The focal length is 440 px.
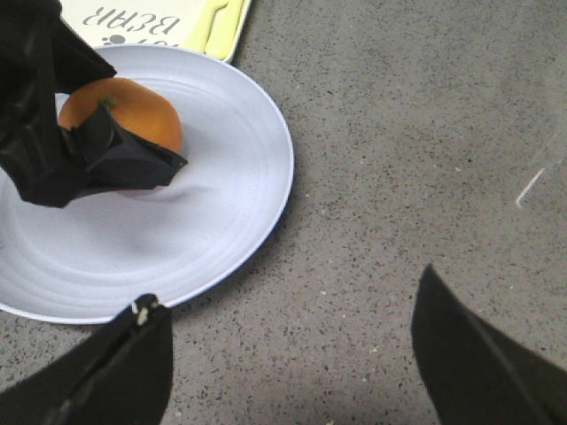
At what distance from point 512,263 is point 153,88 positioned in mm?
291

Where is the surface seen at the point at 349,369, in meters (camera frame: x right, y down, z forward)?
(0.039, 0.094, 0.247)

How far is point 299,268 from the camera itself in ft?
0.922

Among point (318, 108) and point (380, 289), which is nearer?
point (380, 289)

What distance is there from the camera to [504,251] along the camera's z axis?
0.296 metres

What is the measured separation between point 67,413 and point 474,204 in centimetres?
30.5

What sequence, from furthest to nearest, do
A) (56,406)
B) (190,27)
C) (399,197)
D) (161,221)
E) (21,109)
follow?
1. (190,27)
2. (399,197)
3. (161,221)
4. (21,109)
5. (56,406)

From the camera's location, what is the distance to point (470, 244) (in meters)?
0.298

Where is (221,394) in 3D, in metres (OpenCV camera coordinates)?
(-0.032, 0.104, 0.237)

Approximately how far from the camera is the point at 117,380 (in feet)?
0.280

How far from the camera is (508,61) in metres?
0.412

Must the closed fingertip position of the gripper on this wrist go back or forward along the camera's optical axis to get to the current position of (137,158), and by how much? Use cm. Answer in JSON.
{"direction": "forward", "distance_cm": 10.6}

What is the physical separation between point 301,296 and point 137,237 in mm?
113

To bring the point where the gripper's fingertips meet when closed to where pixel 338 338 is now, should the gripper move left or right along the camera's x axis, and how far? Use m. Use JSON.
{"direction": "right", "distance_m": 0.031}

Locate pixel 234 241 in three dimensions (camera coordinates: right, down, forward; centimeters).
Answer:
(-2.9, 2.4, 27.3)

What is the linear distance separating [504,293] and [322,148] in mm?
160

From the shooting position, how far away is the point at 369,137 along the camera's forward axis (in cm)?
34.8

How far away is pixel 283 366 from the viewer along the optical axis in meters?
0.246

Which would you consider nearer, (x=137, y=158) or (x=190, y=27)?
(x=137, y=158)

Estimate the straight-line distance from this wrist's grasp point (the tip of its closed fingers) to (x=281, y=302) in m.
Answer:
0.154

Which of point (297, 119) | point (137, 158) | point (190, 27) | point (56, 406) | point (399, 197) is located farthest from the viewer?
point (190, 27)

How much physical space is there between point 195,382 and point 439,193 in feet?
0.689

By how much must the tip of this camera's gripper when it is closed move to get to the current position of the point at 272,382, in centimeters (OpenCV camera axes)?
(-0.8, 6.7, 12.4)

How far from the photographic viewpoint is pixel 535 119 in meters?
0.370

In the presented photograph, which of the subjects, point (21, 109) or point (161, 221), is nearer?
point (21, 109)

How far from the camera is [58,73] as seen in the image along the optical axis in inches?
10.53
